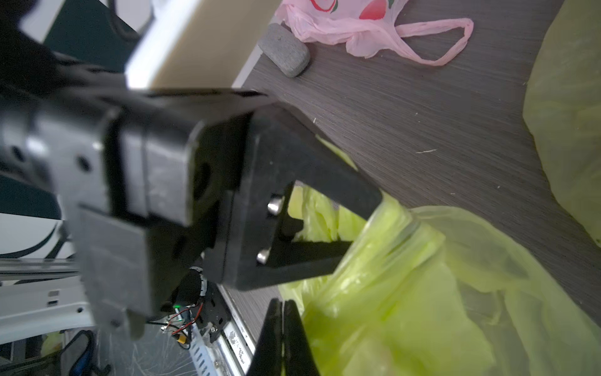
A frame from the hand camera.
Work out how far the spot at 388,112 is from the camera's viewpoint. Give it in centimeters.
Estimated at 32.0 centimeters.
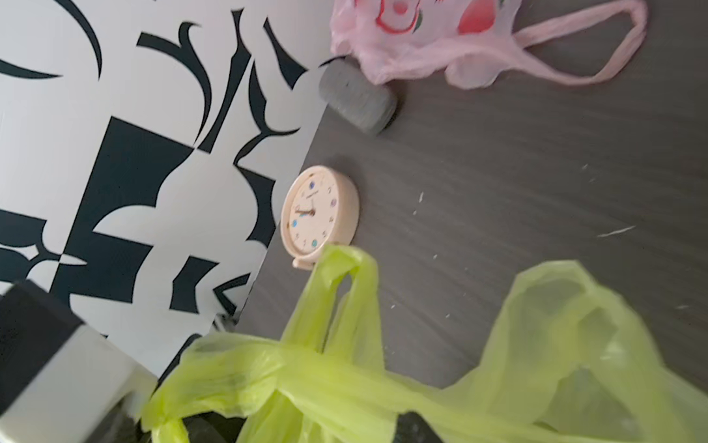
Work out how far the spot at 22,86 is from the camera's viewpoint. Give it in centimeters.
Estimated at 47.6 centimeters.
